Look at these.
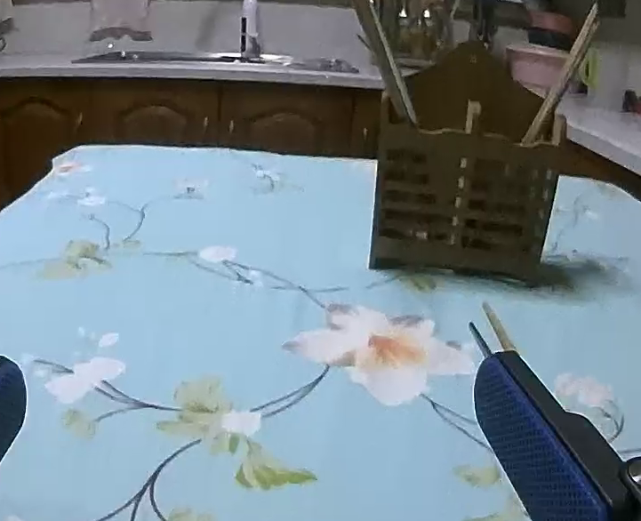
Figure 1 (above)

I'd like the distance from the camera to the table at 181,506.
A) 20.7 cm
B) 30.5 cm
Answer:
A) 20.7 cm
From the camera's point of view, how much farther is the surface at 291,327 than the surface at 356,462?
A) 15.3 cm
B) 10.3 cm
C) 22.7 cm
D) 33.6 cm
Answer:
B) 10.3 cm
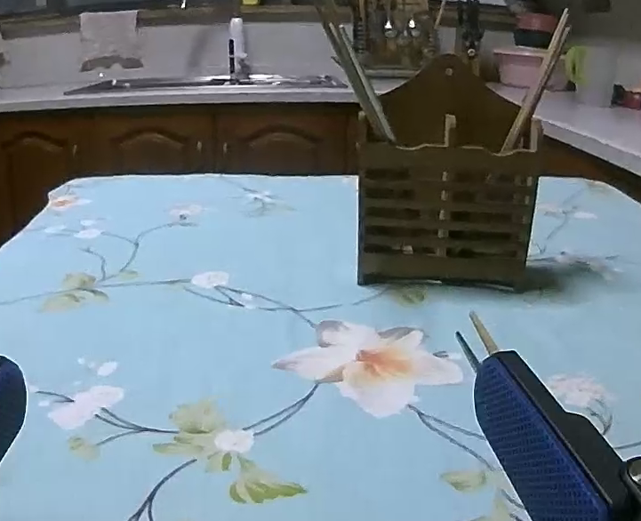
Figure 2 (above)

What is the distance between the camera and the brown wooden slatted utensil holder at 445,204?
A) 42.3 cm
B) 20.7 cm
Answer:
A) 42.3 cm
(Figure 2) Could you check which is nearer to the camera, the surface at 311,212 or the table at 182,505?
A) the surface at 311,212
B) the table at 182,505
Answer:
B) the table at 182,505
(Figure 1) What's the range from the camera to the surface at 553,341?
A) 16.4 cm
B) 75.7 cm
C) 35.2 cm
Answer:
C) 35.2 cm
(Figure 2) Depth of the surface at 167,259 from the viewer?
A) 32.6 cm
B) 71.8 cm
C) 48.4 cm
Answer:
C) 48.4 cm
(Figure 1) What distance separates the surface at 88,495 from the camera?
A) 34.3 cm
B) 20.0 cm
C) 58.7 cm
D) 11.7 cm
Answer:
B) 20.0 cm
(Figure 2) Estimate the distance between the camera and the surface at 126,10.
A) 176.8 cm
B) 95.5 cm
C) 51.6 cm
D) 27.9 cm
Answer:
A) 176.8 cm
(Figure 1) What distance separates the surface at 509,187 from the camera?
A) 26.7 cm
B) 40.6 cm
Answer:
B) 40.6 cm
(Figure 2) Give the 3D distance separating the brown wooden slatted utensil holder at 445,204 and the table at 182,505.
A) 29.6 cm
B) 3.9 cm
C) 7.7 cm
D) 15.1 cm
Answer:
A) 29.6 cm
